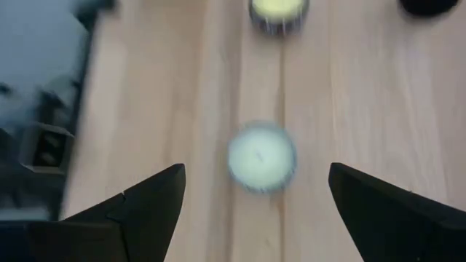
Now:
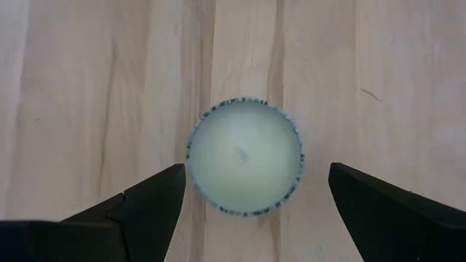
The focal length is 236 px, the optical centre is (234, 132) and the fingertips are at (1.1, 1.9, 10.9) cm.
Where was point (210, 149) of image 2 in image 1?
[240, 152]
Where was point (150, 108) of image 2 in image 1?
[199, 129]
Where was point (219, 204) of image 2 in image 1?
[245, 184]
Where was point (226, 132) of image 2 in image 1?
[250, 143]
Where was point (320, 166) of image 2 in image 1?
[310, 166]
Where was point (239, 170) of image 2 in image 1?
[258, 165]
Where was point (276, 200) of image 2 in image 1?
[279, 182]
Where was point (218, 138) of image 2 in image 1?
[245, 146]
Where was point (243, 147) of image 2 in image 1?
[260, 152]
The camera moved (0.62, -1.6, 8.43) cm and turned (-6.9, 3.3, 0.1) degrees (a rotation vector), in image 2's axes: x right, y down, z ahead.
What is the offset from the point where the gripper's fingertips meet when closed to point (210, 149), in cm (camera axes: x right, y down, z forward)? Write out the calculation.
Same point in image 1: (240, 152)
Lens distortion: small
Corrected for the turn = (240, 152) rotated by (6.9, -3.3, -0.1) degrees = (226, 124)
Disparity in y = 124 - 149 = -25 px
Pixels from centre = 124 - 132 = -8 px
Depth = (focal length × move down - pixels from centre × move ahead) / disparity = (236 × (-1.6) - (-8) × 8.43) / (-25) = (-377.6 - (-67.44)) / (-25) = -310.16 / (-25) = 12.4 cm
Right of the camera = (x - centre x) × depth / focal length = (210 - 234) × 12.4 / 236 = -1.3 cm
Down from the camera = (y - centre y) × depth / focal length = (149 - 132) × 12.4 / 236 = 0.9 cm
Offset = (right, down, depth) - fingertips = (-1.3, 0.9, 12.4) - (1.1, 1.9, 10.9) = (-2.4, -1.0, 1.5) cm
Between the fingers? no
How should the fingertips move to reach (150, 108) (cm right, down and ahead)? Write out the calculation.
Same point in image 1: (199, 129)
Lens distortion: small
Corrected for the turn = (199, 129) rotated by (6.9, -3.3, -0.1) degrees = (185, 100)
Disparity in x = 185 - 150 = 35 px
Pixels from centre = 185 - 234 = -49 px
Depth = (focal length × move right - pixels from centre × move ahead) / disparity = (236 × 0.62 - (-49) × 8.43) / 35 = (146.32 - (-413.07)) / 35 = 559.39 / 35 = 16.0 cm
Right of the camera = (x - centre x) × depth / focal length = (150 - 234) × 16.0 / 236 = -5.7 cm
Down from the camera = (y - centre y) × depth / focal length = (108 - 132) × 16.0 / 236 = -1.6 cm
Offset = (right, down, depth) - fingertips = (-5.7, -1.6, 16.0) - (1.1, 1.9, 10.9) = (-6.8, -3.5, 5.1) cm
Between the fingers? no
